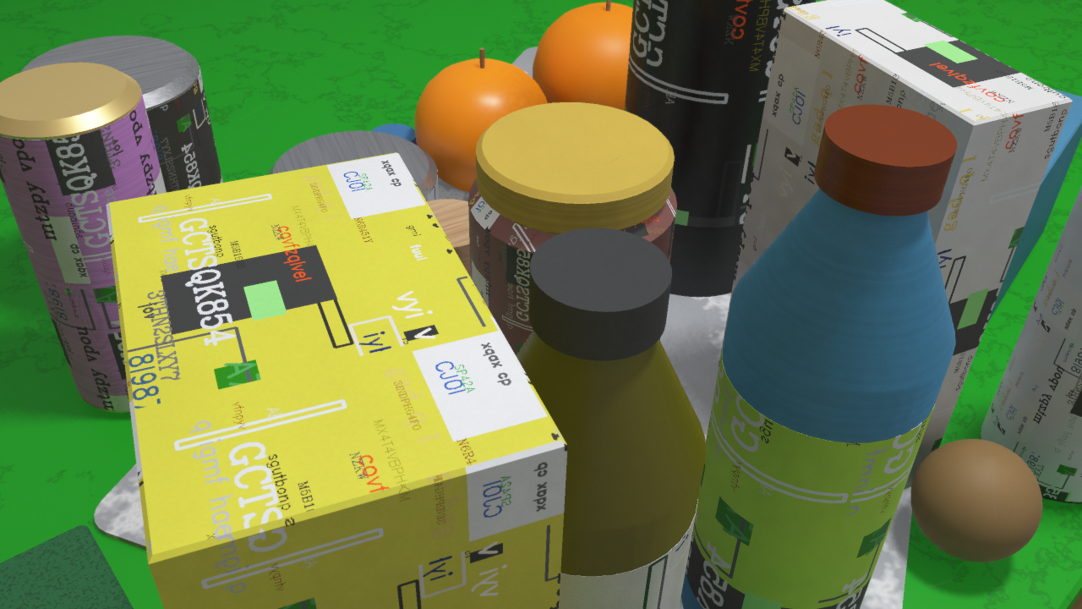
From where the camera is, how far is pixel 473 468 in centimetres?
15.5

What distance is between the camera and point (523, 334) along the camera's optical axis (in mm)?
332

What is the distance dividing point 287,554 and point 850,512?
174 mm

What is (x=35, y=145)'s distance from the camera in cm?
32.9

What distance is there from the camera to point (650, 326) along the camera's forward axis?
206 mm

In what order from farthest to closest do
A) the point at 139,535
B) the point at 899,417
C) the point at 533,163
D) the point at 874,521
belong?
the point at 139,535, the point at 533,163, the point at 874,521, the point at 899,417

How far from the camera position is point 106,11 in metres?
0.738

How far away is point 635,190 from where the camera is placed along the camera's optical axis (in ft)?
0.996

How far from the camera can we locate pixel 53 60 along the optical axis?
41.9cm

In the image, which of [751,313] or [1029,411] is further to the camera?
[1029,411]

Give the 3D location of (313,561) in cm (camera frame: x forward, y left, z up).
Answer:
(15.3, 3.5, -3.9)

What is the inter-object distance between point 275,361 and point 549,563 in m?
0.060

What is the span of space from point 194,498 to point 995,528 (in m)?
0.277

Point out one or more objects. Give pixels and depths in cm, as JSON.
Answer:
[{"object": "can", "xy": [62, 197], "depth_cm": 34.2}, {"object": "ball", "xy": [976, 500], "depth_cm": 33.3}]

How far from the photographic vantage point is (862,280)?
0.237m

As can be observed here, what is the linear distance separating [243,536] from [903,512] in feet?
0.969

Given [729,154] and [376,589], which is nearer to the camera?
[376,589]

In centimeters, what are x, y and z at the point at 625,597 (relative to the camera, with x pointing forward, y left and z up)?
(23.7, -2.0, -7.0)
